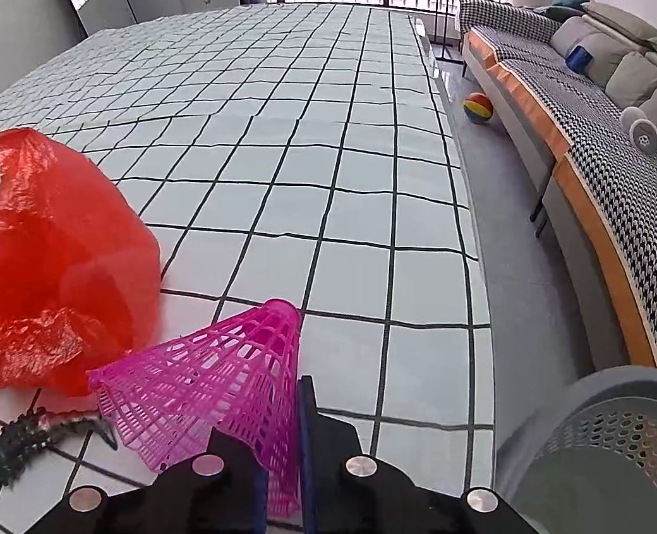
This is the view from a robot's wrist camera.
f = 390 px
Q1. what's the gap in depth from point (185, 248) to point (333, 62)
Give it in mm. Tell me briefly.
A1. Roughly 214 millimeters farther from the camera.

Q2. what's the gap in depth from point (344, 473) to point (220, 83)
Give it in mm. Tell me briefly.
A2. Roughly 305 millimeters farther from the camera.

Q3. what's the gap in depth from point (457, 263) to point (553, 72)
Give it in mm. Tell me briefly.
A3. Roughly 1275 millimeters farther from the camera.

